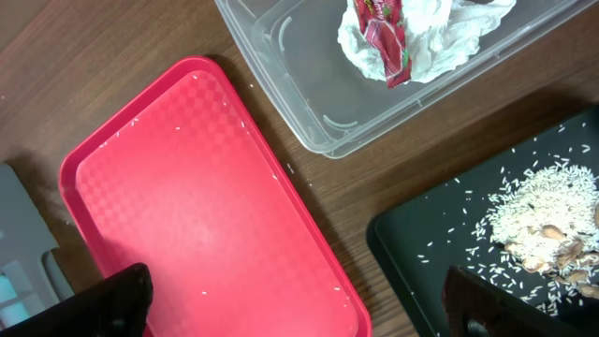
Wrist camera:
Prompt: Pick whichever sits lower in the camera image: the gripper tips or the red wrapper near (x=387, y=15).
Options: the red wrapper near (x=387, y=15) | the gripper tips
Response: the gripper tips

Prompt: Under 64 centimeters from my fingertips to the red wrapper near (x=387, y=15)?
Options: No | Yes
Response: Yes

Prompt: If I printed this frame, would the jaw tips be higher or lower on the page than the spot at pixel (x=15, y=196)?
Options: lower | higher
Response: lower

